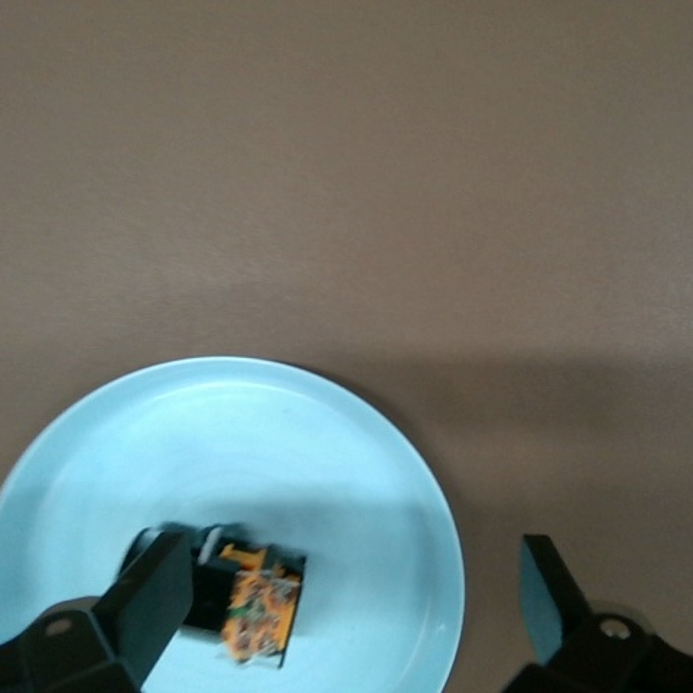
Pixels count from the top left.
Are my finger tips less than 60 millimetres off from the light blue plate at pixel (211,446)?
No.
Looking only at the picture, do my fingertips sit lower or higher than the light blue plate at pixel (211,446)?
In the picture, the fingertips appear lower than the light blue plate at pixel (211,446).
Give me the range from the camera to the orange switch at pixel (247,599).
The camera is 206 millimetres from the orange switch at pixel (247,599).
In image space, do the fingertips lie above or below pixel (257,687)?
In the image, the fingertips are above pixel (257,687).
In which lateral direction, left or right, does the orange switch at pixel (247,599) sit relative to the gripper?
From what I can see, left.
